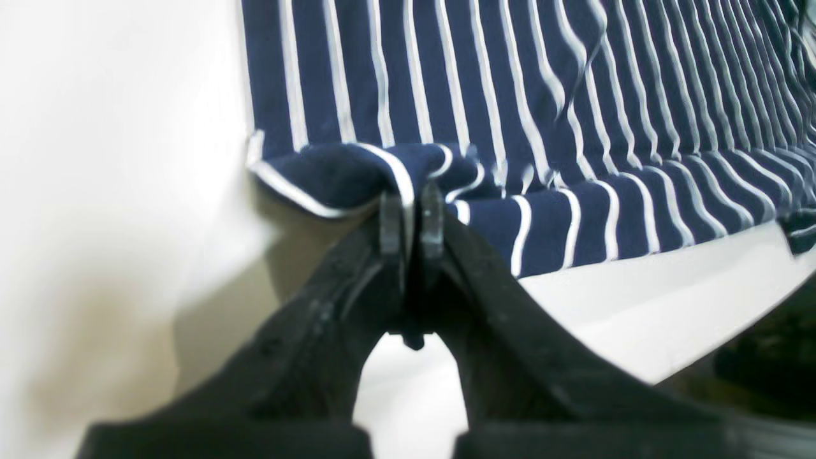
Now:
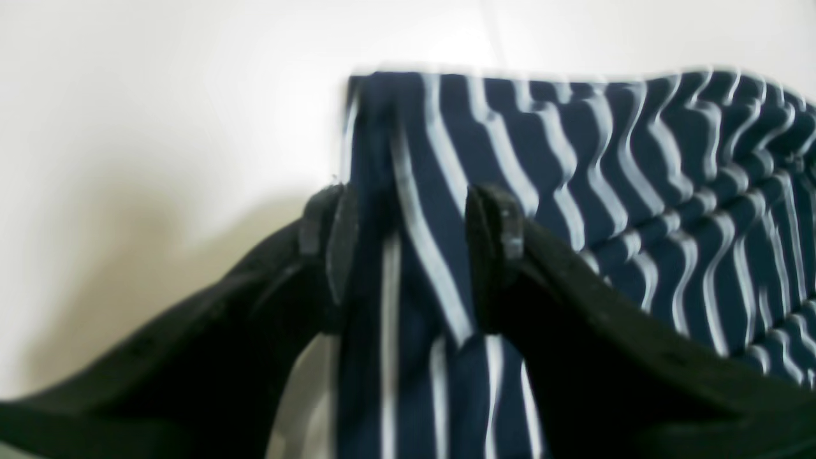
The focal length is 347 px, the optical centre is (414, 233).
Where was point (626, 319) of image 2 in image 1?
on the gripper
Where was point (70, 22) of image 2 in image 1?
out of view
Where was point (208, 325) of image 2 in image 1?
on the gripper
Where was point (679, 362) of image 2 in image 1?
on the gripper
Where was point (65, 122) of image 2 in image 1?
out of view
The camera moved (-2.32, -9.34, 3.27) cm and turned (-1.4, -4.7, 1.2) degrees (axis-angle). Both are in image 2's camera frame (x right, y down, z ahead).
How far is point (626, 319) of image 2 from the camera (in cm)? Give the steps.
Match in image 1: it moves with the camera, so can't triangulate
Depth by eye ~ 6.0 cm
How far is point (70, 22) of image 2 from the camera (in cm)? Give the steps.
Match in image 1: out of view, so can't triangulate
Depth by eye ~ 15.0 cm
